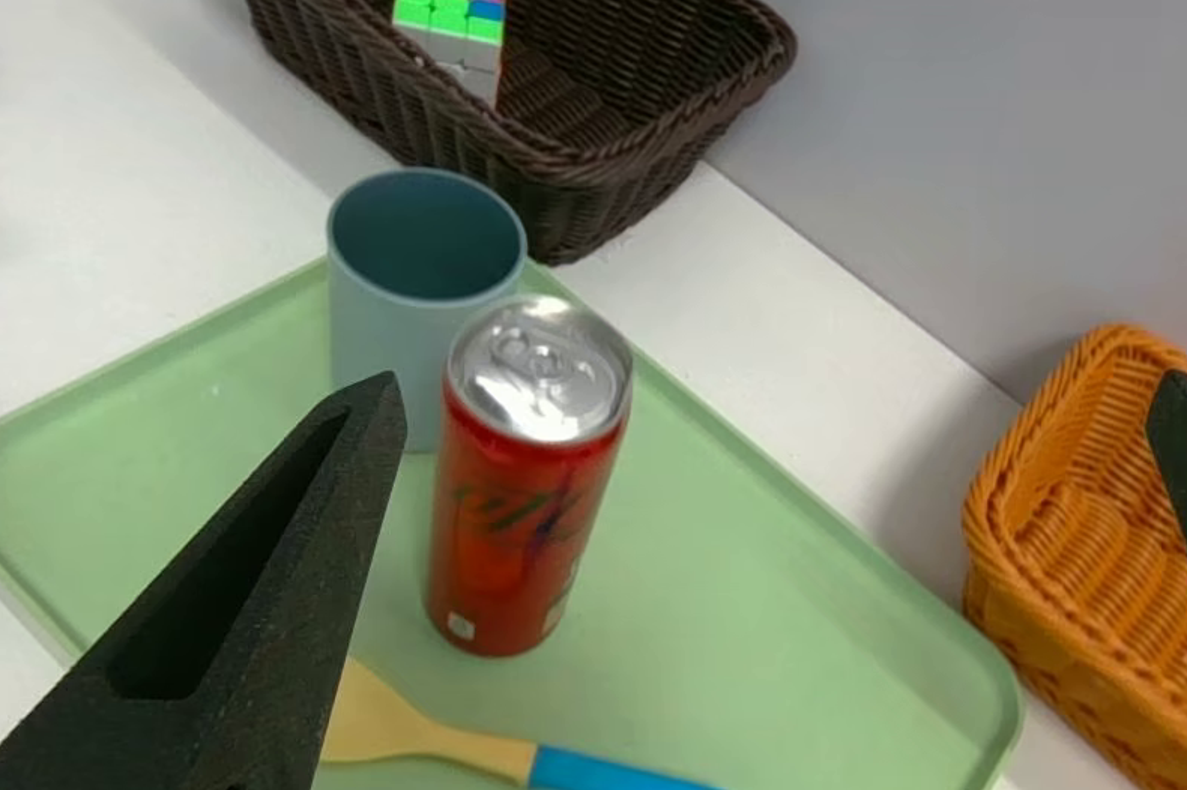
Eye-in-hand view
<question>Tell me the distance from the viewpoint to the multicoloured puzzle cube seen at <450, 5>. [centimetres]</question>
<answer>That's 49.8cm.</answer>
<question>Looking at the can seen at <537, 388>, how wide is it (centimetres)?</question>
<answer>Looks like 5.2cm.</answer>
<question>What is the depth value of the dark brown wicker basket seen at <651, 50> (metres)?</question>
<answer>Roughly 0.562m.</answer>
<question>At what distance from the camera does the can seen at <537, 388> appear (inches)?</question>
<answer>Around 11.1in.</answer>
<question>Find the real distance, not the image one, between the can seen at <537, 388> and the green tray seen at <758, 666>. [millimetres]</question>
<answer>About 188mm, straight-line.</answer>
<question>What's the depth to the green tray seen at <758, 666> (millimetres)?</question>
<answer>I'd say 415mm.</answer>
